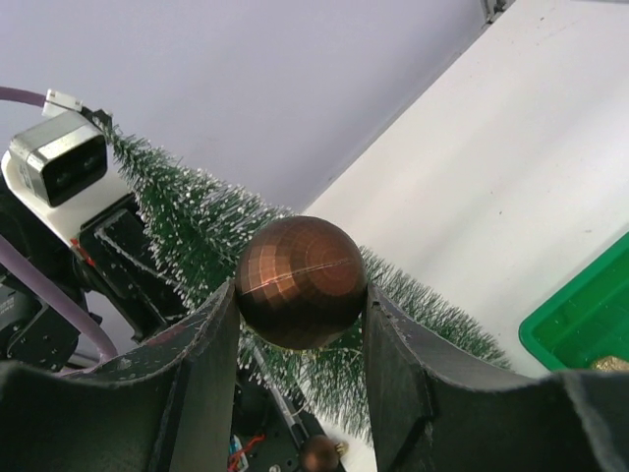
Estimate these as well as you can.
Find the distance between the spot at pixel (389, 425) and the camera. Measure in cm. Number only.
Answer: 9.4
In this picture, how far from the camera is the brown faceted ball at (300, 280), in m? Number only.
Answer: 0.127
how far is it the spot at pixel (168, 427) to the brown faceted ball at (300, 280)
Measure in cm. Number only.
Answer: 6.9
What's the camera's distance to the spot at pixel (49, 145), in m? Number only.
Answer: 0.204
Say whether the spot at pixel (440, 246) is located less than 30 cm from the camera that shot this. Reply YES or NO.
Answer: NO
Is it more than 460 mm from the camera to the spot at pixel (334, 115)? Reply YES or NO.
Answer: YES
